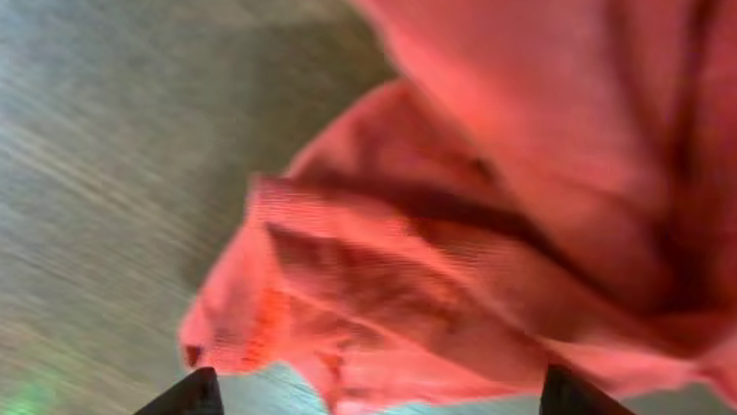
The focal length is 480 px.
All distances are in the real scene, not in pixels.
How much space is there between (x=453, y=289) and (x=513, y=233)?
0.053ft

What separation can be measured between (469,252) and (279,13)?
6.4 centimetres

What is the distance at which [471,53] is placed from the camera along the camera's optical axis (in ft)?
0.264

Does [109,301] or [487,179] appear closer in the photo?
[487,179]

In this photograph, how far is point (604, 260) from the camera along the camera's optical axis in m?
0.086

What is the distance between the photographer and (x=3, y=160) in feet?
0.375

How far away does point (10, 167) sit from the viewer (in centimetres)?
11.5

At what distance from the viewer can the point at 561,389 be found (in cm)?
8.3

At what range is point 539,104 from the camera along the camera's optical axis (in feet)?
0.266

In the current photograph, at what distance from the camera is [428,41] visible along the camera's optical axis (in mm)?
82

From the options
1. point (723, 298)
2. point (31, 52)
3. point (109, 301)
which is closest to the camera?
point (723, 298)

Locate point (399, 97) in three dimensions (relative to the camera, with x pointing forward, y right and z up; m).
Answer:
(0.100, 0.007, 0.023)

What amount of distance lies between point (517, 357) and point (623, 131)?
0.159ft

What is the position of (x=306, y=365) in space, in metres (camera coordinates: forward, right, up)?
(0.139, -0.018, -0.047)

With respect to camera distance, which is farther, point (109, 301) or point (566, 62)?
point (109, 301)

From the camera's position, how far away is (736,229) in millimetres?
81

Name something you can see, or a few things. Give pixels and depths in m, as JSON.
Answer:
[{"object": "crumpled sleeve", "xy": [356, 296], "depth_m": 0.095}]

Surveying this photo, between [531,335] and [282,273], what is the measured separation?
0.050 meters
